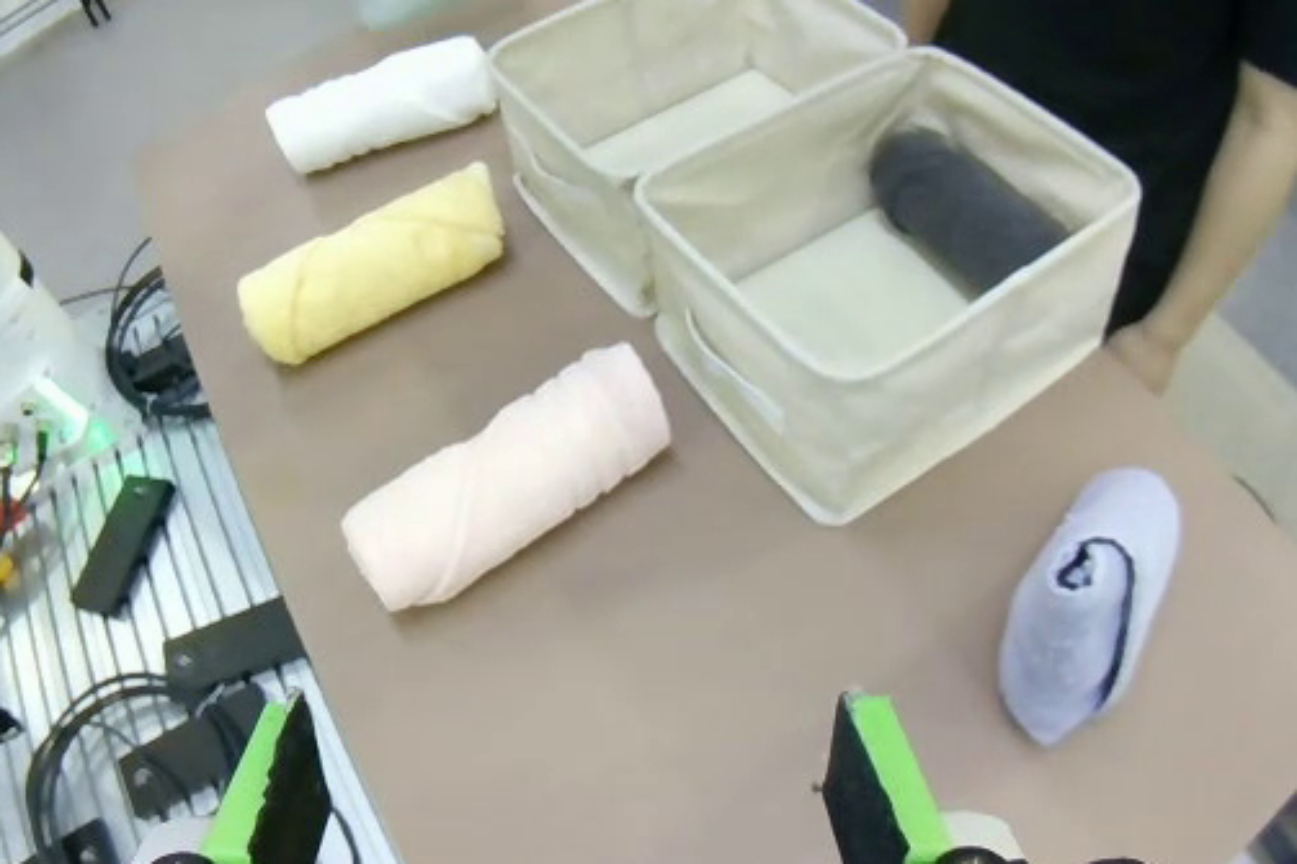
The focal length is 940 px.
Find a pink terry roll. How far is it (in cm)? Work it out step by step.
Pixel: (478, 501)
Edges: (364, 575), (654, 388)
Apparent size = sqrt((654 - 364)^2 + (575 - 388)^2) = 345 px
True size: about 21.4 cm
Distance from the camera = focal length * true size / apparent size = 940 * 21.4 / 345 = 58.3 cm
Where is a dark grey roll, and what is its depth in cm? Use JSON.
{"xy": [942, 197], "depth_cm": 62.6}
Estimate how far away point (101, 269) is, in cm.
236.9
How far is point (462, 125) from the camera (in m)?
0.883
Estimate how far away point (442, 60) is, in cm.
83.6
